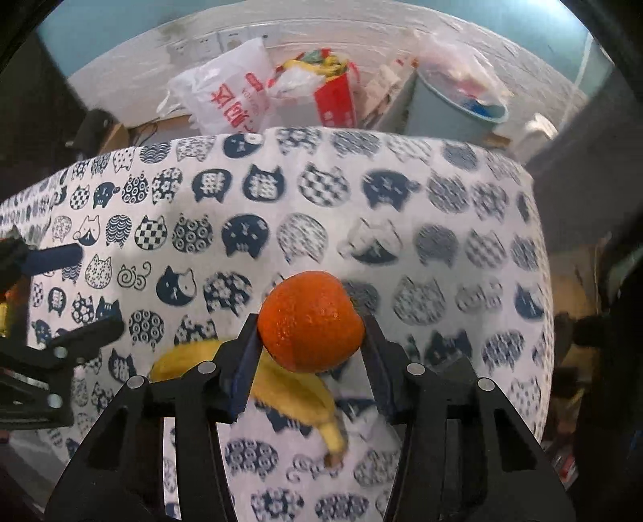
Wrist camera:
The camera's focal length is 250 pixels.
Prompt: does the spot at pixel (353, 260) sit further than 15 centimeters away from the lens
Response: yes

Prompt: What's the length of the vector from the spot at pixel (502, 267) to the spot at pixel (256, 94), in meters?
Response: I get 0.629 meters.

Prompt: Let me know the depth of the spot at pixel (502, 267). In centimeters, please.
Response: About 16.3 centimeters from the camera.

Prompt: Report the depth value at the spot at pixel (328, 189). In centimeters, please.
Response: It's about 19.0 centimeters away.

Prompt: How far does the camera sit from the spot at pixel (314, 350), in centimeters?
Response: That's 9.2 centimeters.

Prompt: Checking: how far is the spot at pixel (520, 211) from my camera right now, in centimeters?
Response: It's about 16.6 centimeters away.

